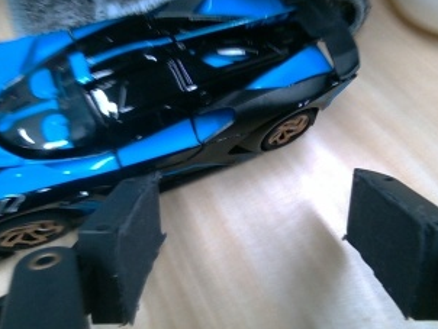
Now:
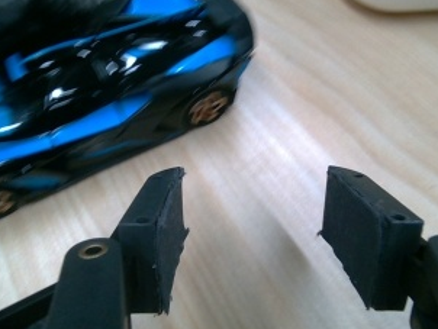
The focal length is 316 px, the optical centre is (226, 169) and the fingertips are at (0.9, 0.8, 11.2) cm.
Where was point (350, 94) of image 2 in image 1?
[403, 134]
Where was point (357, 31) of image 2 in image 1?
[410, 55]
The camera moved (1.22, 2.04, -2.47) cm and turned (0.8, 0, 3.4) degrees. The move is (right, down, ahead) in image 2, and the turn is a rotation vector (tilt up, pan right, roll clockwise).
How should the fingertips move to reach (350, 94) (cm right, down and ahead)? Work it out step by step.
Same point in image 1: (403, 134)
Lens distortion: small
Without the rotation = (403, 134) rotated by (-0.8, 0, -3.4) degrees = (400, 128)
Disparity in x = 400 - 350 = 50 px
Pixels from centre = 400 - 226 = 174 px
Depth = (focal length * move right - pixels from centre * move ahead) / disparity = (316 * 1.22 - 174 * (-2.47)) / 50 = (385.52 - (-429.78)) / 50 = 815.3 / 50 = 16.3 cm
Right of the camera = (x - centre x) * depth / focal length = (350 - 226) * 16.3 / 316 = 6.4 cm
Down from the camera = (y - centre y) * depth / focal length = (94 - 169) * 16.3 / 316 = -3.9 cm
Offset = (right, down, depth) - fingertips = (6.4, -3.9, 16.3) - (0.9, 0.8, 11.2) = (5.5, -4.7, 5.1) cm
If I closed now, would that point be between the fingertips? no
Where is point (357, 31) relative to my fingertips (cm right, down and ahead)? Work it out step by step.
Same point in image 1: (410, 55)
Lens distortion: small
Without the rotation = (410, 55) rotated by (-0.8, 0, -3.4) degrees = (402, 49)
Disparity in x = 402 - 357 = 45 px
Pixels from centre = 402 - 226 = 176 px
Depth = (focal length * move right - pixels from centre * move ahead) / disparity = (316 * 1.22 - 176 * (-2.47)) / 45 = (385.52 - (-434.72)) / 45 = 820.24 / 45 = 18.2 cm
Right of the camera = (x - centre x) * depth / focal length = (357 - 226) * 18.2 / 316 = 7.5 cm
Down from the camera = (y - centre y) * depth / focal length = (31 - 169) * 18.2 / 316 = -7.9 cm
Offset = (right, down, depth) - fingertips = (7.5, -7.9, 18.2) - (0.9, 0.8, 11.2) = (6.6, -8.7, 7.0) cm
If I closed now, would that point be between the fingertips? no
